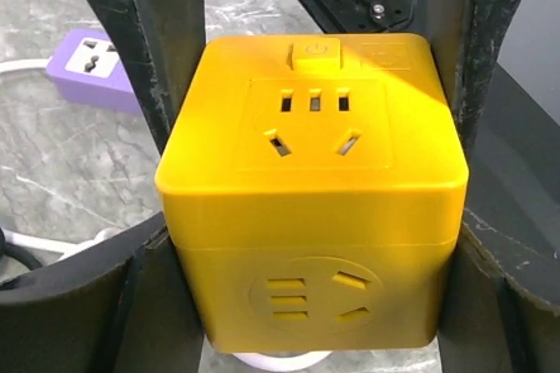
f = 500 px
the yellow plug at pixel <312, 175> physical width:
5.6 cm.
